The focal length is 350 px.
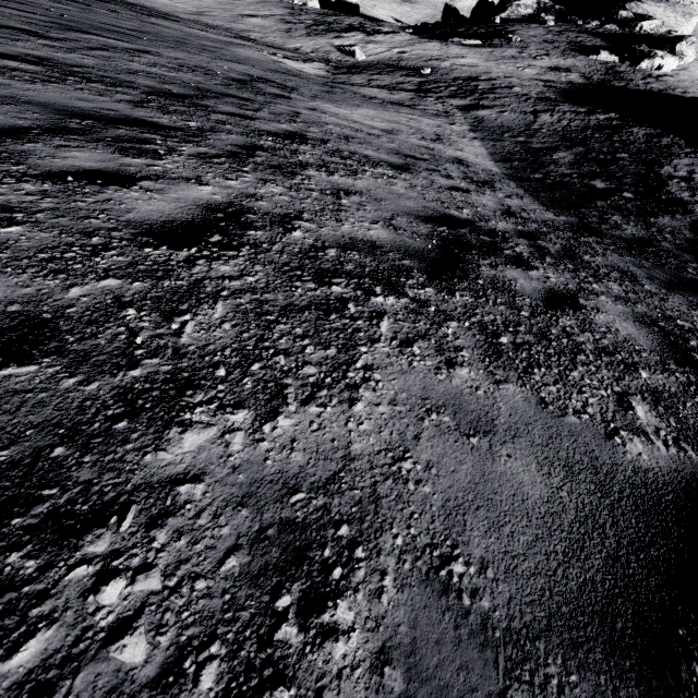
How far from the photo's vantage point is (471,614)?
40.5 inches

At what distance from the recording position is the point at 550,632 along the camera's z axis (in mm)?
1045

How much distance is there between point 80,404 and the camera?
1234mm

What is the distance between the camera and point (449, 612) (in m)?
1.02

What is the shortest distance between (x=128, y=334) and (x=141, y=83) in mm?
6764

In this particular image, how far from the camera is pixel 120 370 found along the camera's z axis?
4.56 feet

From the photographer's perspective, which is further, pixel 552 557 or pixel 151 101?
pixel 151 101

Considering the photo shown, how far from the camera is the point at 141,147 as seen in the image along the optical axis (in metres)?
3.49

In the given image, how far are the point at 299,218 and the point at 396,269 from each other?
3.45 feet

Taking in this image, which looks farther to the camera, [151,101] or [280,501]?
[151,101]

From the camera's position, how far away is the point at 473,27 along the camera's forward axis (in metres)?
37.3

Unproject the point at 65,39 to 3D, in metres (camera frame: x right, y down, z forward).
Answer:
(-5.74, -6.27, 7.08)

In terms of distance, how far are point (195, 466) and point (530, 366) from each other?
1961 mm

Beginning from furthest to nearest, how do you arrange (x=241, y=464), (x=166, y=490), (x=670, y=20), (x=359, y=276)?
(x=670, y=20) > (x=359, y=276) > (x=241, y=464) > (x=166, y=490)

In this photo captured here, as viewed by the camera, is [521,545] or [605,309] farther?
[605,309]

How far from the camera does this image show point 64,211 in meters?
2.22

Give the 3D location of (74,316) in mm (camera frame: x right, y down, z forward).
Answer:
(-1218, -143, 1550)

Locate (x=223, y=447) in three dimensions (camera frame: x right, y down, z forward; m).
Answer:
(-0.45, 0.35, 1.24)

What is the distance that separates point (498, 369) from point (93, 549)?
199cm

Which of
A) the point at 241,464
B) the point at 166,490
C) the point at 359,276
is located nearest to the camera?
the point at 166,490

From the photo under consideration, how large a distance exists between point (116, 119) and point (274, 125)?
107 inches

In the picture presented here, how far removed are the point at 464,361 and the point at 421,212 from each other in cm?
320

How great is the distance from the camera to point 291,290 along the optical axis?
7.20ft
